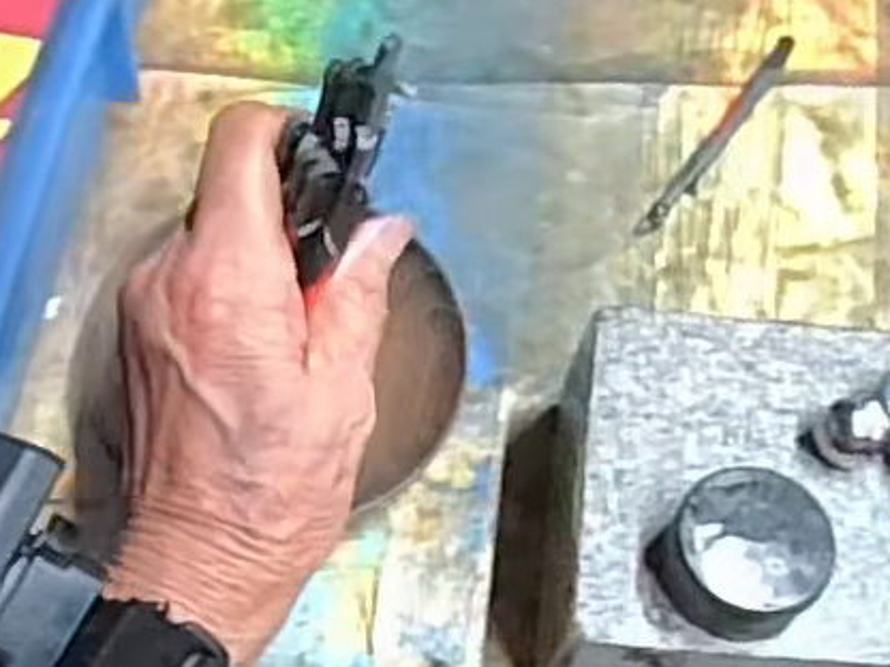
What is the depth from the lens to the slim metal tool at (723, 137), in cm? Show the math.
Edge pixels: (794, 39), (636, 239)
Real size across the line of sight ~ 8.8 cm
Size in pixels = sqrt((794 - 636)**2 + (239 - 39)**2) = 255 px
Focal length ~ 1290 px
Depth = focal length * real size / size in pixels = 1290 * 8.8 / 255 = 44.5 cm
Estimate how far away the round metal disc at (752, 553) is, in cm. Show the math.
Edge pixels: (645, 553), (837, 553)
Real size across the line of sight ~ 4.6 cm
Size in pixels = 837 - 645 = 192 px
Depth = focal length * real size / size in pixels = 1290 * 4.6 / 192 = 30.9 cm
